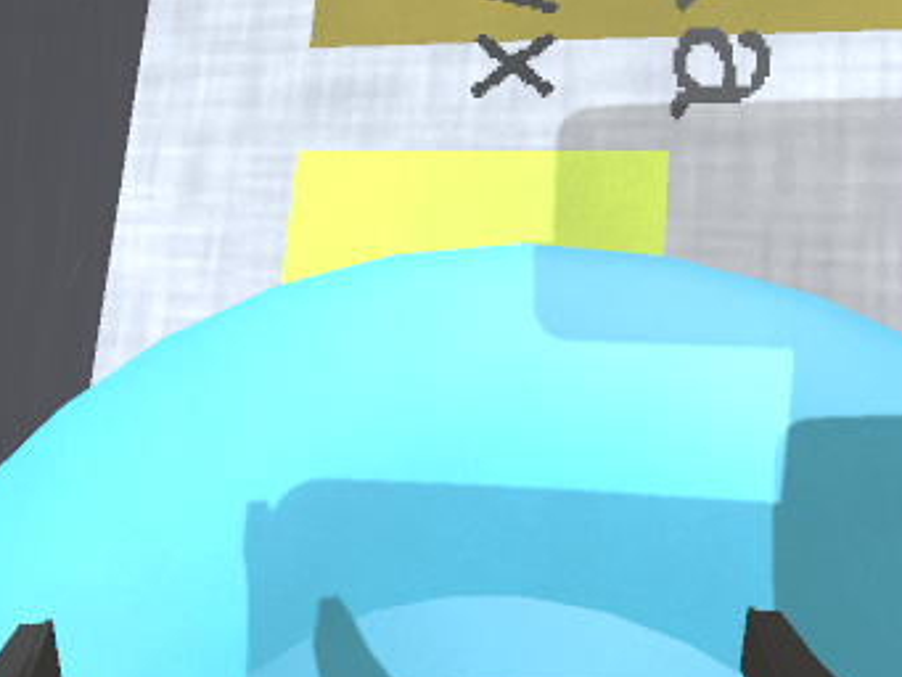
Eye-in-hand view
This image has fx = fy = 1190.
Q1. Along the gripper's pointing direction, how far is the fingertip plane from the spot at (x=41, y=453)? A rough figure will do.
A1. roughly 6 centimeters

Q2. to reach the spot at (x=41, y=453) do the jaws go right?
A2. no

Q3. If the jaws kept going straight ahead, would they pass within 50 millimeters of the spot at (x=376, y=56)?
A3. yes

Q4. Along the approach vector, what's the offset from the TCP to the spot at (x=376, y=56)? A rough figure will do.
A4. roughly 9 centimeters

